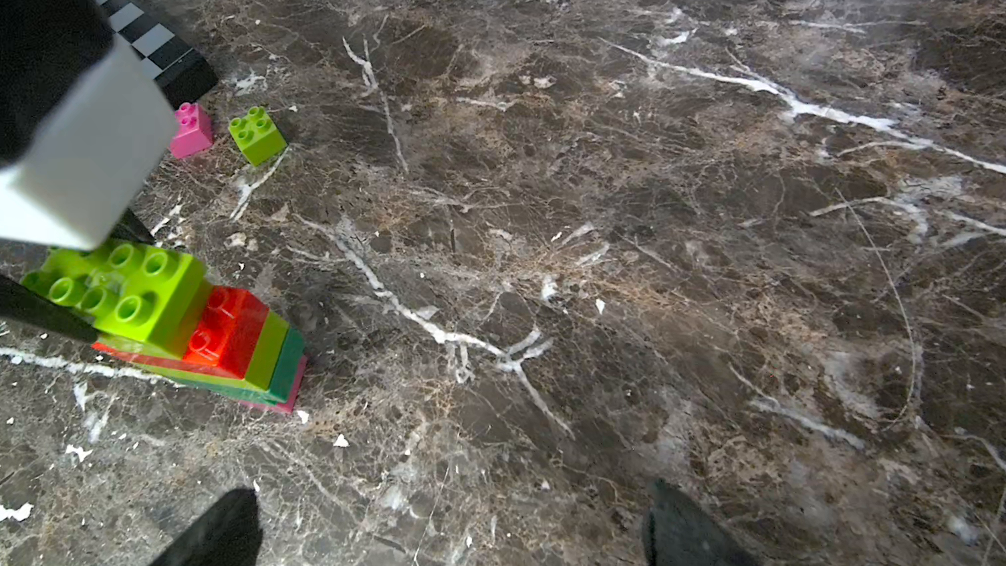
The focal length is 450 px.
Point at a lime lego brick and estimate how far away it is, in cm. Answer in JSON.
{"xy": [255, 133], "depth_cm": 34.9}
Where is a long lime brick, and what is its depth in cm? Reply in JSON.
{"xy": [259, 373], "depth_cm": 20.2}
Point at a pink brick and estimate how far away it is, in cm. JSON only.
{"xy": [192, 139], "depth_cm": 36.9}
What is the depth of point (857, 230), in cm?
25.9
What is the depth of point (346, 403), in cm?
26.1
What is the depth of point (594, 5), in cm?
38.2
